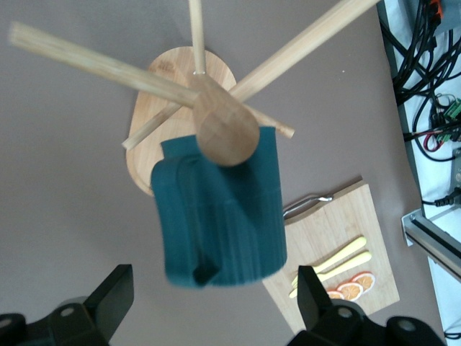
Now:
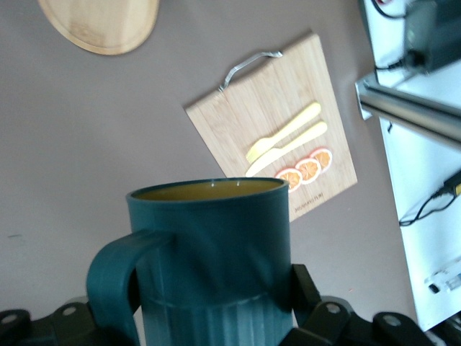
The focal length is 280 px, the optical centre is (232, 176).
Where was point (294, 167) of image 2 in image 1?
[336, 289]
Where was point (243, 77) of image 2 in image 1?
[294, 217]
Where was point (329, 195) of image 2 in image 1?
[370, 311]
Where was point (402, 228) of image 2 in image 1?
[447, 340]
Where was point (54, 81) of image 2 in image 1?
[131, 222]
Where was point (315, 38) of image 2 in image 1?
[364, 185]
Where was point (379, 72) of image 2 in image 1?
[426, 205]
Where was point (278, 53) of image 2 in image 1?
[328, 198]
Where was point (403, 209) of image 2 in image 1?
[449, 321]
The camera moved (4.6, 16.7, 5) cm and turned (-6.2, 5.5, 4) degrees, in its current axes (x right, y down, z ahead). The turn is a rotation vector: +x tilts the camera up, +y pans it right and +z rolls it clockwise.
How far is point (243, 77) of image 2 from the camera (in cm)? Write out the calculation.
In image 1: (294, 217)
Lens distortion: small
Corrected for the turn = (294, 217) rotated by (6.2, -5.5, -4) degrees = (267, 183)
Disparity in y = 183 - 77 = 106 px
Pixels from centre = 183 - 176 = 7 px
Depth = (focal length × move down - pixels from centre × move ahead) / disparity = (280 × 16.7 - 7 × 5) / 106 = (4676 - 35) / 106 = 4641 / 106 = 43.8 cm
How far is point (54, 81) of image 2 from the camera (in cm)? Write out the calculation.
In image 1: (131, 222)
Lens distortion: small
Corrected for the turn = (131, 222) rotated by (6.2, -5.5, -4) degrees = (104, 201)
Disparity in y = 201 - 81 = 120 px
Pixels from centre = 201 - 176 = 25 px
Depth = (focal length × move down - pixels from centre × move ahead) / disparity = (280 × 16.7 - 25 × 5) / 120 = (4676 - 125) / 120 = 4551 / 120 = 37.9 cm
